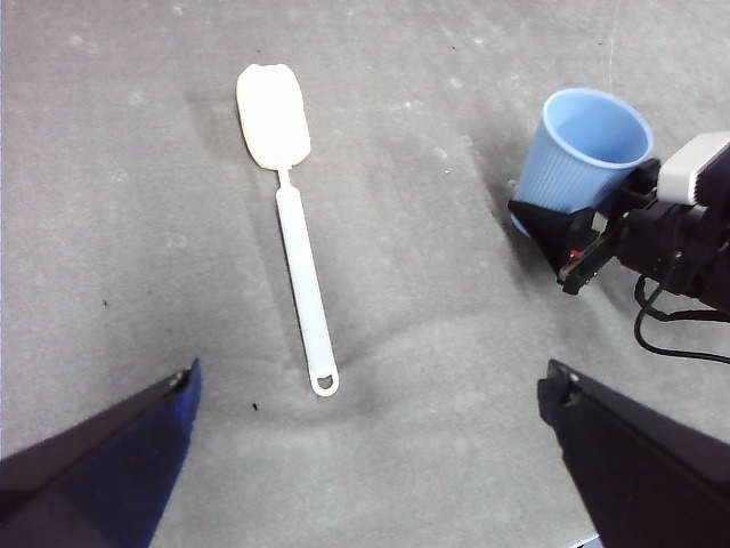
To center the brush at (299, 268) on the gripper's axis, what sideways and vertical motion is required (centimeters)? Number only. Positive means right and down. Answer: (-5.5, 5.8)
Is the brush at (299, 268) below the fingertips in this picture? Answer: no
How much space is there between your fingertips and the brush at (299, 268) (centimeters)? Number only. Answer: 25.8
